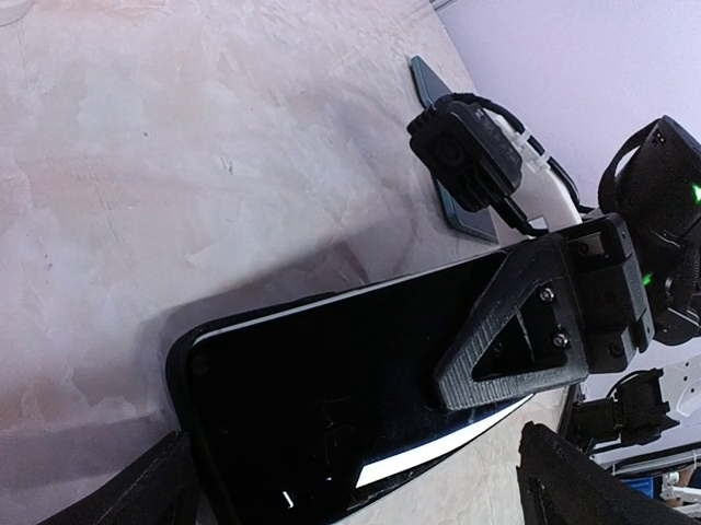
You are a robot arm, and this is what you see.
Between pixel (650, 391) and pixel (450, 441), the greater distance from the camera belongs to pixel (650, 391).
Between pixel (500, 337) and pixel (505, 481), the one that comes first in depth is pixel (500, 337).
Of pixel (576, 466) and pixel (183, 148), the one with the larger depth is pixel (183, 148).
The camera sees pixel (146, 39) at a depth of 4.9 inches.
The estimated distance from pixel (505, 481) to pixel (650, 391) is 10.8 inches.
